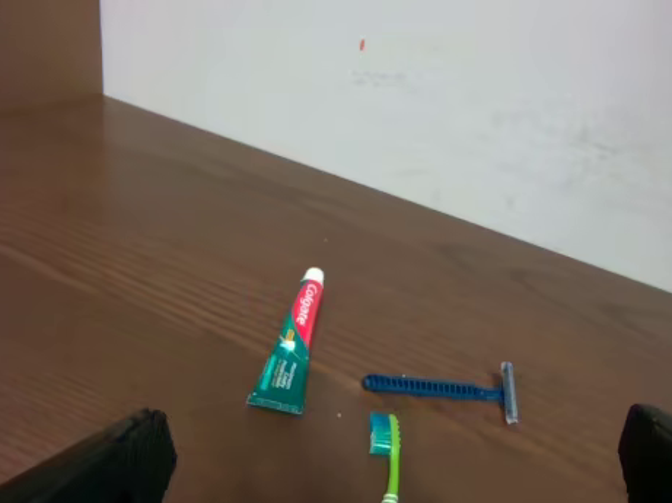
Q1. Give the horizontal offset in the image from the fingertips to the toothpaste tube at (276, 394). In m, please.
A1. left by 0.068

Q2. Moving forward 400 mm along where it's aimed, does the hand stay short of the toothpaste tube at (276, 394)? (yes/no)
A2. No

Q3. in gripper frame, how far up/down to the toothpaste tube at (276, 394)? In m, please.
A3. down by 0.131

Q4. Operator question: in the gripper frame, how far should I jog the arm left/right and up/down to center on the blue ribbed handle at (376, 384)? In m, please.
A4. left by 0.006, down by 0.149

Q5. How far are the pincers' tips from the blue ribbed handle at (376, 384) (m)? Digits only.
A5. 0.241

